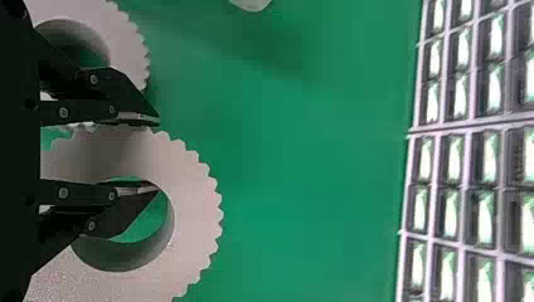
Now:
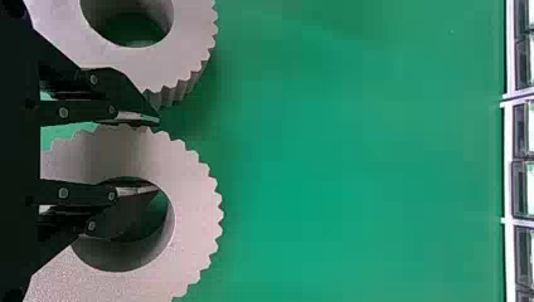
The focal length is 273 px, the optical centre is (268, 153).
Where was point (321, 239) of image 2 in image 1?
[237, 244]
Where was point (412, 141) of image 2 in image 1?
[326, 164]
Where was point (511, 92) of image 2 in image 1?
[415, 127]
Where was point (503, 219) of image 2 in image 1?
[399, 231]
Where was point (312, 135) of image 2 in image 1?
[236, 156]
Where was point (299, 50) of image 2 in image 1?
[230, 84]
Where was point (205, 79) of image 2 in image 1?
hidden
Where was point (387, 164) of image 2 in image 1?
[302, 183]
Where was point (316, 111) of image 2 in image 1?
[242, 136]
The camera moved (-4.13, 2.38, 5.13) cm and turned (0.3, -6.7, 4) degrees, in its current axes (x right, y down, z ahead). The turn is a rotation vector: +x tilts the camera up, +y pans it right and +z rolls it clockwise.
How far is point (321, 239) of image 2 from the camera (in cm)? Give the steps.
Same point in image 1: (237, 244)
Lens distortion: small
Corrected for the turn = (237, 244) rotated by (-0.3, 6.7, -4) degrees = (275, 246)
Shift in x = 275 − 321 = -46 px
Pixels from centre = 275 − 268 = 7 px
Depth = (focal length × move right − pixels from centre × move ahead) ÷ shift = (273 × (-4.13) − 7 × 5.13) ÷ (-46) = (-1127.49 − 35.91) ÷ (-46) = -1163.4 ÷ (-46) = 25.3 cm
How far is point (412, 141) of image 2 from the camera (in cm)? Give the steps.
Same point in image 1: (326, 164)
Lens distortion: small
Corrected for the turn = (326, 164) rotated by (-0.3, 6.7, -4) degrees = (361, 160)
Shift in x = 361 − 412 = -51 px
Pixels from centre = 361 − 268 = 93 px
Depth = (focal length × move right − pixels from centre × move ahead) ÷ shift = (273 × (-4.13) − 93 × 5.13) ÷ (-51) = (-1127.49 − 477.09) ÷ (-51) = -1604.58 ÷ (-51) = 31.5 cm
